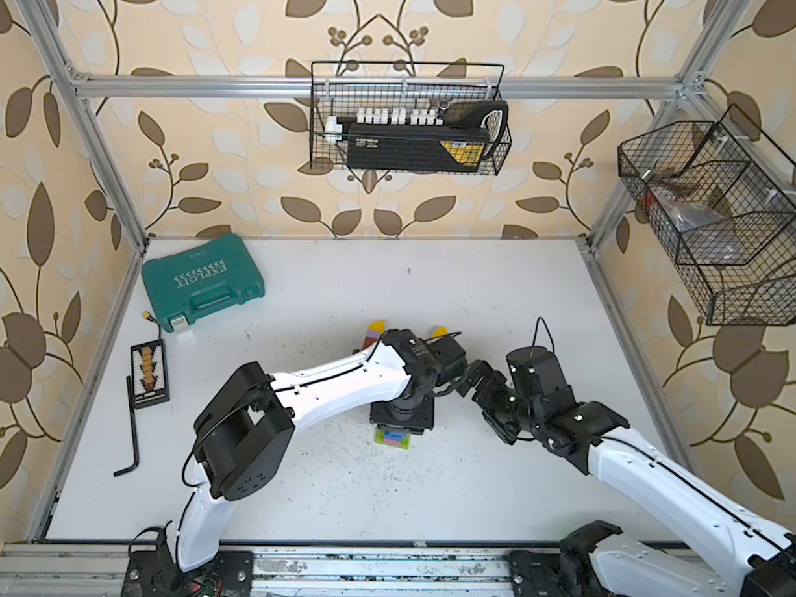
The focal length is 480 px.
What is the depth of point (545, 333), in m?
0.735
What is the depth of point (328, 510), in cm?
82.4
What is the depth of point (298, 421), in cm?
50.3
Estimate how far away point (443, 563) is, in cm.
77.5
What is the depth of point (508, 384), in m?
0.766
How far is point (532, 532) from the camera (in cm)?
80.5
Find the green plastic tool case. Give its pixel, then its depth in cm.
(189, 287), 107.3 cm
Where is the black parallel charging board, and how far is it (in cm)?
(152, 374), 97.1 cm
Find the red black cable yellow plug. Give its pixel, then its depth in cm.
(160, 337), 103.4 cm
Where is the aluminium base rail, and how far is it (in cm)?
(387, 594), 74.4 cm
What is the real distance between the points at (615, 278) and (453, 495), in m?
0.727
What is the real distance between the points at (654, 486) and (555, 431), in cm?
12.0
